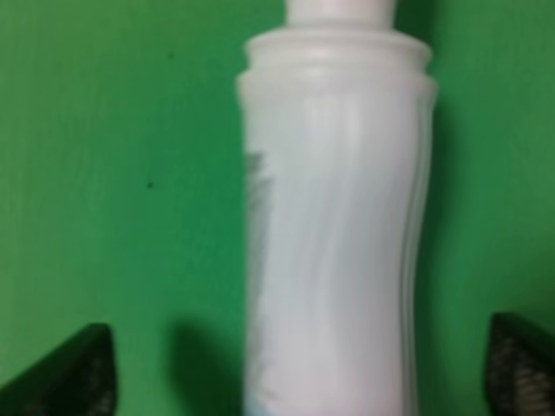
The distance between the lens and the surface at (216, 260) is 0.148 metres.
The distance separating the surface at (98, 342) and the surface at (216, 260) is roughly 0.049 metres.
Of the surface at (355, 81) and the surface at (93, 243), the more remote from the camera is the surface at (93, 243).
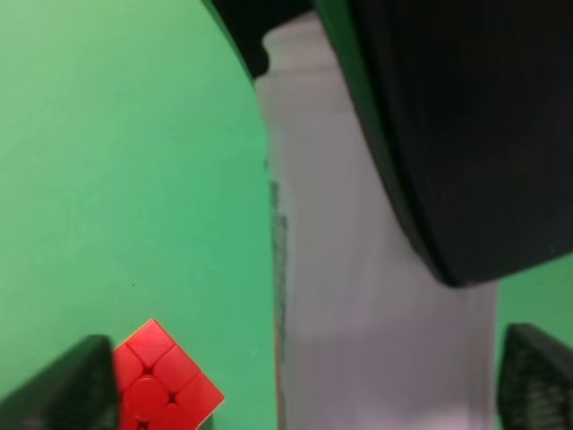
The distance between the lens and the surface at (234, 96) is 0.426 metres.
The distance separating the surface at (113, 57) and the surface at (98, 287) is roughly 0.178 metres.
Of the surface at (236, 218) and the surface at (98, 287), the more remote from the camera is the surface at (236, 218).
